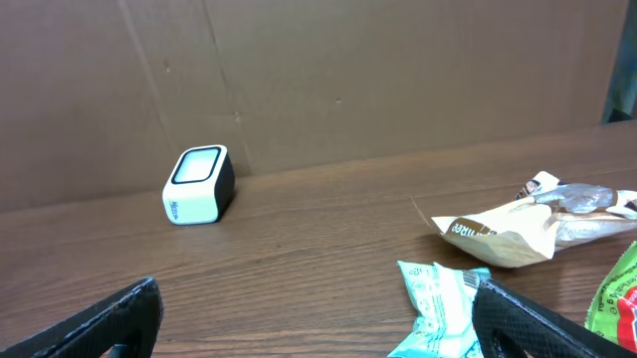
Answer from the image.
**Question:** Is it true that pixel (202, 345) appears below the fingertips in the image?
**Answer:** Yes

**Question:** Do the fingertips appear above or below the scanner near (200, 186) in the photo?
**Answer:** Below

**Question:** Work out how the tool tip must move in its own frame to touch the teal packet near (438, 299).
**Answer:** Right by 4.0 inches, down by 5.1 inches and forward by 5.0 inches

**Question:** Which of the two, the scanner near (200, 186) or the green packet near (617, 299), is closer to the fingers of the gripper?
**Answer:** The green packet

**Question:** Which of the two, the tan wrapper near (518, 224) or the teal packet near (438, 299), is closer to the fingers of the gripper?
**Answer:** The teal packet

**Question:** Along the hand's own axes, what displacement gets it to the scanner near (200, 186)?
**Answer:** Left by 7.0 inches, down by 5.7 inches and forward by 14.5 inches

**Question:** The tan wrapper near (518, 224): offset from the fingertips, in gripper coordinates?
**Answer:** Right by 6.9 inches, down by 3.2 inches and forward by 6.6 inches

